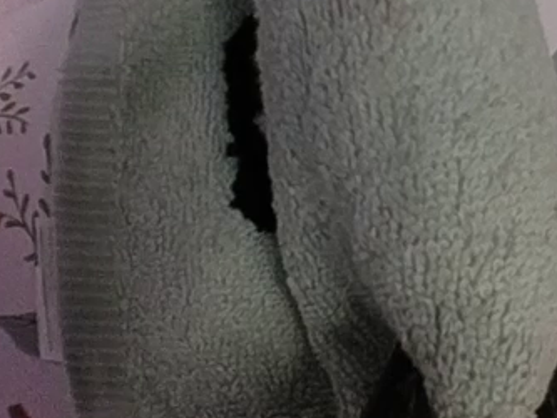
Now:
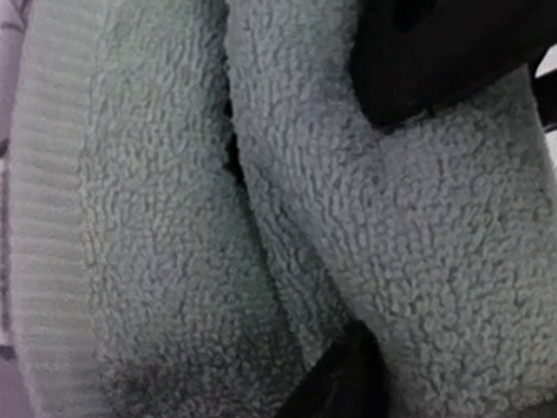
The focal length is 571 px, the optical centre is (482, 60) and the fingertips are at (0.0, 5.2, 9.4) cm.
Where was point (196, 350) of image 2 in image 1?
[202, 369]
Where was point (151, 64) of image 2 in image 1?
[162, 123]
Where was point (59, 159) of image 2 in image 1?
[88, 213]
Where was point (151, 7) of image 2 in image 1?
[156, 73]
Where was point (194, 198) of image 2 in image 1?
[197, 236]
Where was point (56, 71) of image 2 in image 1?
[80, 141]
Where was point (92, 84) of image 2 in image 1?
[114, 148]
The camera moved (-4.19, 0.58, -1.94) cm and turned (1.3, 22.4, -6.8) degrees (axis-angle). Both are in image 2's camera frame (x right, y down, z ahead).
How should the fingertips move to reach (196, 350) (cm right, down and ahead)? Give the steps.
In image 1: (202, 369)
Lens distortion: too large to triangulate
Estimated depth ≈ 7.8 cm
Right of the camera ≈ -4.8 cm
Down from the camera ≈ 4.8 cm
Offset = (right, down, depth) - fingertips = (-4.8, 4.8, 7.8) - (0.0, 5.2, 9.4) = (-4.8, -0.4, -1.6) cm
Between the fingers? maybe
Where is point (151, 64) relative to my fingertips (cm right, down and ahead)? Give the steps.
In image 1: (162, 123)
Lens distortion: large, but it mostly cancels out here
Corrected for the turn = (162, 123) rotated by (-1.3, -22.4, 6.8) degrees = (-251, 94)
Shift in x = -251 - 151 = -402 px
Pixels from centre = -251 - 482 = -733 px
Depth = (focal length × move right - pixels from centre × move ahead) / shift = (571 × (-4.19) - (-733) × (-1.94)) / (-402) = (-2392.49 - 1422.02) / (-402) = -3814.51 / (-402) = 9.5 cm
Right of the camera ≈ -6.2 cm
Down from the camera ≈ 0.1 cm
Offset = (right, down, depth) - fingertips = (-6.2, 0.1, 9.5) - (0.0, 5.2, 9.4) = (-6.2, -5.1, 0.1) cm
Between the fingers? no
